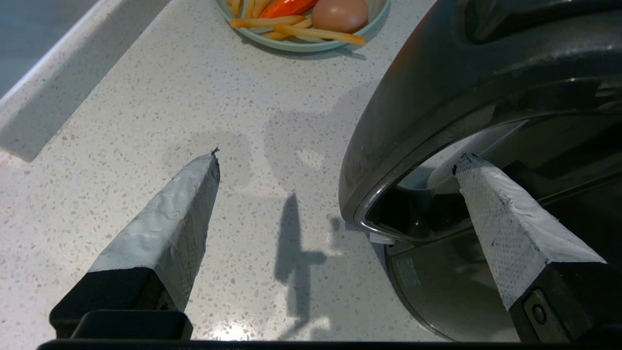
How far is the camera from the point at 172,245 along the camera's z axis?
8.4 centimetres

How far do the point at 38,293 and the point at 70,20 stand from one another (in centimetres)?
23.2

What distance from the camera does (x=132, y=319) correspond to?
6.4cm

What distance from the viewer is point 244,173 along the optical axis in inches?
11.35

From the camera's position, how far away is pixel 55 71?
0.267 metres

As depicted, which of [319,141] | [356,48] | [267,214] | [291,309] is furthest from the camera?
[356,48]

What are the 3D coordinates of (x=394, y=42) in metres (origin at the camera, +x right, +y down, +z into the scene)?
(0.096, -0.158, 0.355)

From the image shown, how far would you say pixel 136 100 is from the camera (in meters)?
0.307

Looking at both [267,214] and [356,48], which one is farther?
[356,48]

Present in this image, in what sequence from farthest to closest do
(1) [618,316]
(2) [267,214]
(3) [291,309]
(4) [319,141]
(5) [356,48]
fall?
(5) [356,48], (4) [319,141], (2) [267,214], (3) [291,309], (1) [618,316]

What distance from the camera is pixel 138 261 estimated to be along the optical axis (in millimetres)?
76

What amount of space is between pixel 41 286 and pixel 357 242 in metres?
0.256

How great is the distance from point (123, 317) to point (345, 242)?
0.723 feet

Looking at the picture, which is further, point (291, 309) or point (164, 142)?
point (164, 142)

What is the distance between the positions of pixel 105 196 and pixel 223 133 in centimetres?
11.6

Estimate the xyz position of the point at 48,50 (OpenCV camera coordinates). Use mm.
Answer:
(-226, -113, 267)

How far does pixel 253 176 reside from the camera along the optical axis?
0.946 ft

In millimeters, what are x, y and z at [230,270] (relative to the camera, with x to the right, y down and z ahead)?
(-66, 74, 258)

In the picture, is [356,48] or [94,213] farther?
[356,48]

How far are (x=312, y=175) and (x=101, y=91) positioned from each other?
22.6cm

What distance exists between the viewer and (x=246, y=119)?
12.13 inches

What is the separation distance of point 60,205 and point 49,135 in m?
0.070

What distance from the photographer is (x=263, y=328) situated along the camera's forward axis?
245 millimetres
